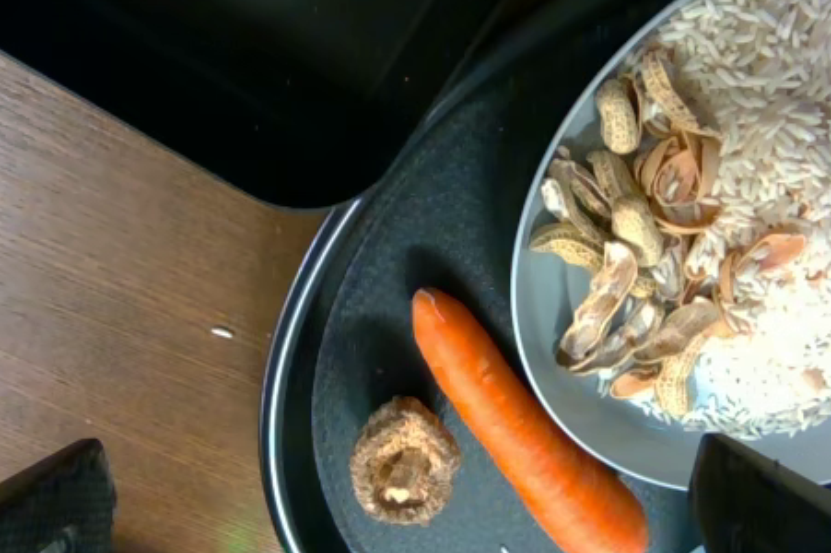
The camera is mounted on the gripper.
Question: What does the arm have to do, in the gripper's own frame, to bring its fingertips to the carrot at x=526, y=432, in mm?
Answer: right by 39 / down by 64 / forward by 78

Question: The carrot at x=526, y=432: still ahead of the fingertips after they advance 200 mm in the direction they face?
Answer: no

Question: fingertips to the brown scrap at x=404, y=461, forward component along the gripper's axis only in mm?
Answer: 80

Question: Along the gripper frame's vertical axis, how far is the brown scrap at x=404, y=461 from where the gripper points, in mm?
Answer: down by 78

